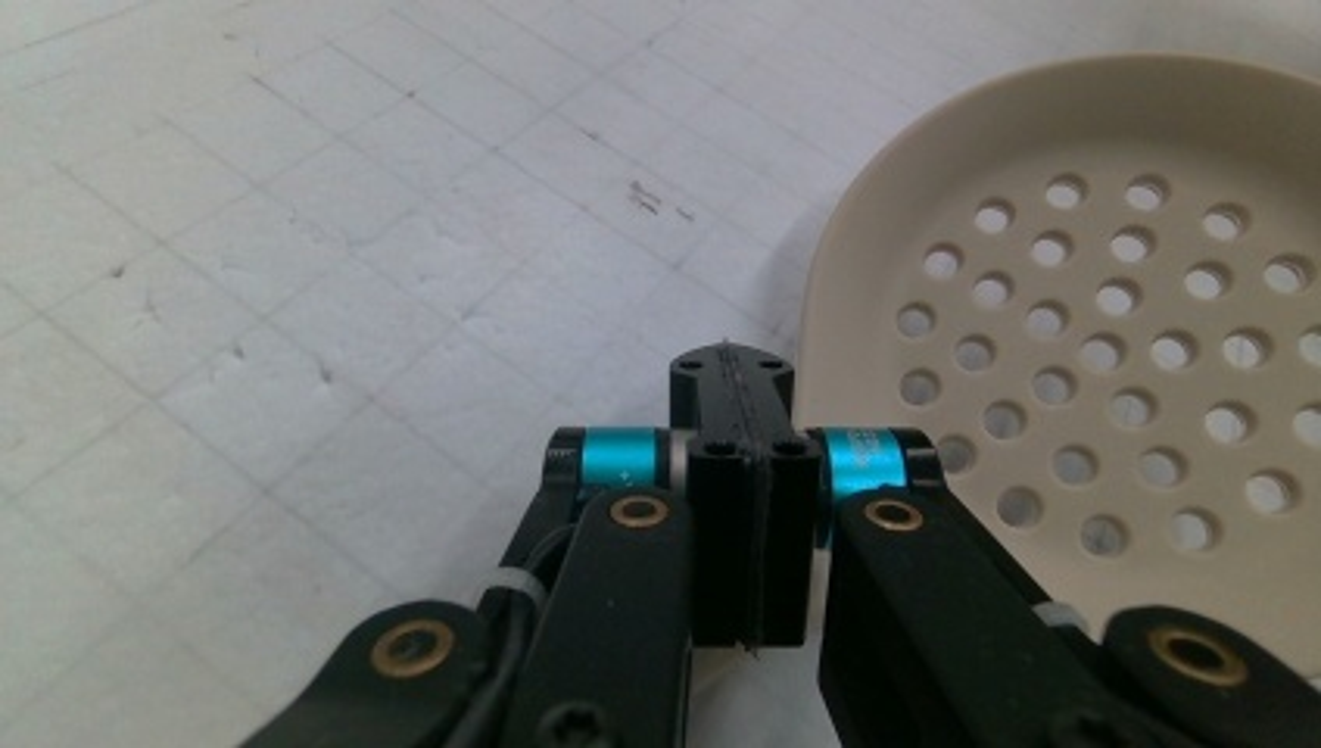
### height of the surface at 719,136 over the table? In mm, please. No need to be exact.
about 0 mm

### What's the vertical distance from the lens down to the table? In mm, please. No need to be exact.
about 103 mm

